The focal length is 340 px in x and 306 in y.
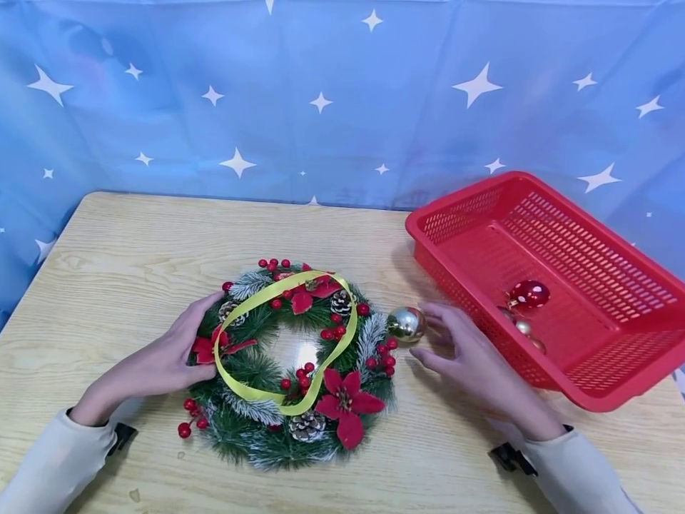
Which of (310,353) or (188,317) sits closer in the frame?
(188,317)

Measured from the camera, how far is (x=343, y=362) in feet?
1.46

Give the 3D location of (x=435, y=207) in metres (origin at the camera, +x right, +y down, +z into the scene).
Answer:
(0.141, -0.084, 0.542)

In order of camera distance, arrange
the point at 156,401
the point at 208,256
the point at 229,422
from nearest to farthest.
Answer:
1. the point at 229,422
2. the point at 156,401
3. the point at 208,256

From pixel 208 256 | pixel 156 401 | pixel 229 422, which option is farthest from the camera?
pixel 208 256

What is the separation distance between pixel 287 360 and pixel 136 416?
0.717 ft

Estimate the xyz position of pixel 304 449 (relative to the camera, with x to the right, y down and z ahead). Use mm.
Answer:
(-44, 242, 380)

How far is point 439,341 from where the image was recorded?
1.745 ft

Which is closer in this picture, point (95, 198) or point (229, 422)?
point (229, 422)

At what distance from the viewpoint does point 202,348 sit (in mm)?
410

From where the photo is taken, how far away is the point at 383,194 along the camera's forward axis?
0.65 metres

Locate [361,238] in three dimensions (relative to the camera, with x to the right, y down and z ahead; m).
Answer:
(0.034, -0.038, 0.630)

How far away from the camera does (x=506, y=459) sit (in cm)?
42.7

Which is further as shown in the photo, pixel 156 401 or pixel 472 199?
pixel 472 199

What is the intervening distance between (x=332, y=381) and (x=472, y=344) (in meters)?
0.18

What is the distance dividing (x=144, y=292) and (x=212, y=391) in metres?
0.24

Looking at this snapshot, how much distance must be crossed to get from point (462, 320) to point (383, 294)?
0.14 metres

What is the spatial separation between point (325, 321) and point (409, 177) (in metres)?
0.32

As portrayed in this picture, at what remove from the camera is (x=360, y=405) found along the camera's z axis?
40.0 cm

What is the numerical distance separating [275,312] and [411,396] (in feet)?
0.75

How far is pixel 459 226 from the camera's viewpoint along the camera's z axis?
2.059ft

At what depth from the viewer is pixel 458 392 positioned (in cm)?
48.8

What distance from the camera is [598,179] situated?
61.8 cm
